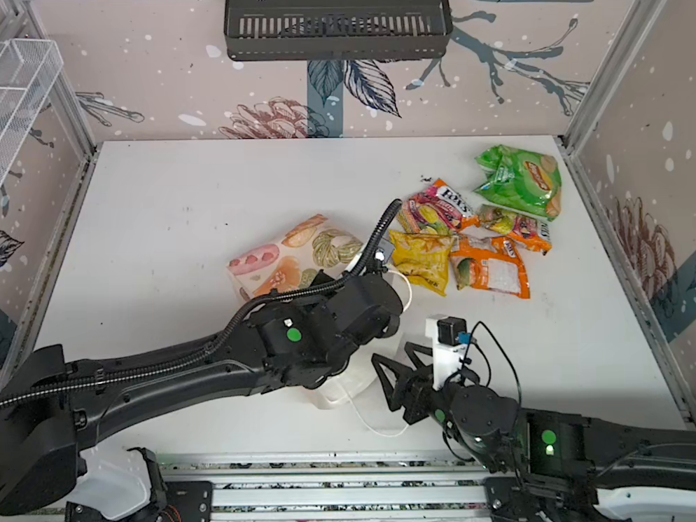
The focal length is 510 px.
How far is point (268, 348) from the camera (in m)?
0.512
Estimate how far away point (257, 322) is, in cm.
52.9
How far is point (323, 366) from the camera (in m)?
0.538
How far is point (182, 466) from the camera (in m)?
0.809
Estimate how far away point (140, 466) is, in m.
0.634
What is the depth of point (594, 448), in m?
0.557
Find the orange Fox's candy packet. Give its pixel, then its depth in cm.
(495, 264), 97.4 cm
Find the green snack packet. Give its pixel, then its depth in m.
(529, 180), 1.043 m
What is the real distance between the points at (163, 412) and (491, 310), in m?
0.689
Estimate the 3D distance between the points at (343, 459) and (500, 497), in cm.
23.5
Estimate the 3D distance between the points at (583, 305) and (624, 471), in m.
0.482
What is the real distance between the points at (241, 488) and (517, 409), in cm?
45.0
